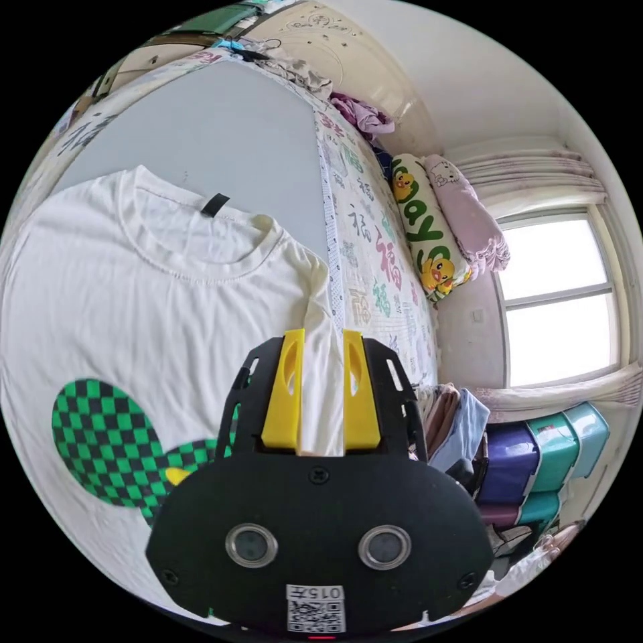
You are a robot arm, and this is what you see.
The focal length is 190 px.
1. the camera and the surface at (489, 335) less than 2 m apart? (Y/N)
Y
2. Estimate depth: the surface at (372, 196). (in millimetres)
approx. 637 mm
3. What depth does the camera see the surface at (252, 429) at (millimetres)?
approx. 63 mm
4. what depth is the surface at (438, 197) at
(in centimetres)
approx. 79.6 cm
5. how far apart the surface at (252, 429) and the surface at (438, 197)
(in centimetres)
approx. 126.5 cm
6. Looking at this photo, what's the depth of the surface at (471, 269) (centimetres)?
approx. 83.8 cm
